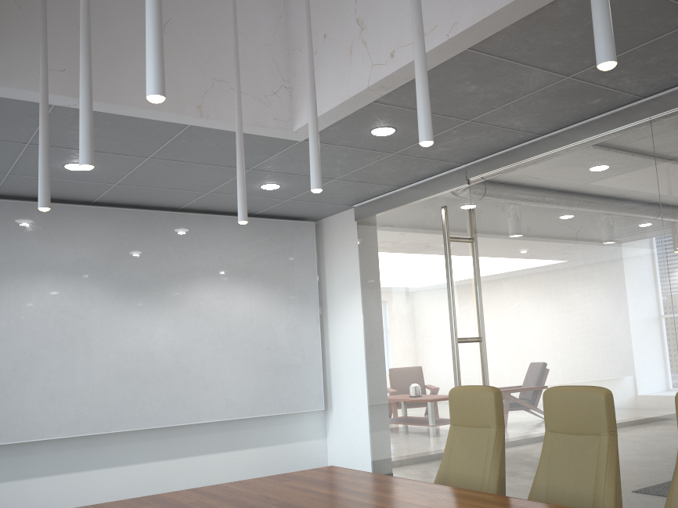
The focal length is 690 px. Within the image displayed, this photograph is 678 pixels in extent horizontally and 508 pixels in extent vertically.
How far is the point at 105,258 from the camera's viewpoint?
768cm

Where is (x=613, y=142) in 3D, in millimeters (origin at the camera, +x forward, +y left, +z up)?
(5687, -2249, 917)

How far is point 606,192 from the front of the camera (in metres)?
5.72

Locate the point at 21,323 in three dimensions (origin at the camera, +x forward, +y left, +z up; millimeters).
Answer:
(7107, 3241, -713)

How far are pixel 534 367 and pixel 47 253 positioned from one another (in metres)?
5.08

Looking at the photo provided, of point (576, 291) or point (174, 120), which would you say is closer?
point (174, 120)

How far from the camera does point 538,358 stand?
246 inches

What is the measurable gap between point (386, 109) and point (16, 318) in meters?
4.41

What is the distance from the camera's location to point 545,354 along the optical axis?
6175 mm

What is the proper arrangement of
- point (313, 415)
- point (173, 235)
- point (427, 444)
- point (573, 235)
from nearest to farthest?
point (573, 235) → point (427, 444) → point (173, 235) → point (313, 415)

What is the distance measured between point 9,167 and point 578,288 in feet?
16.9

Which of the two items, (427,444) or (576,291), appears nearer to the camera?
(576,291)

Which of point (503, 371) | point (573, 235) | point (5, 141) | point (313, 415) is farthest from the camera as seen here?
point (313, 415)

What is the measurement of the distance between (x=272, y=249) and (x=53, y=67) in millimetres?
4462

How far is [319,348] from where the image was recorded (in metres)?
9.03

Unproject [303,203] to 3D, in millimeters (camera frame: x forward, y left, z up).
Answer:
(8436, 431, 606)

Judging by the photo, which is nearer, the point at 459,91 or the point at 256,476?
the point at 459,91

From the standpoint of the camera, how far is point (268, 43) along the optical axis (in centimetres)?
571

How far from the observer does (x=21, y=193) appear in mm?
7229

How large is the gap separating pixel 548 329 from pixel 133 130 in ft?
12.8

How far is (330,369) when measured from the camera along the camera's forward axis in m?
9.11

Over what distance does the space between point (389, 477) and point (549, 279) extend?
275cm

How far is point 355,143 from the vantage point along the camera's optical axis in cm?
617
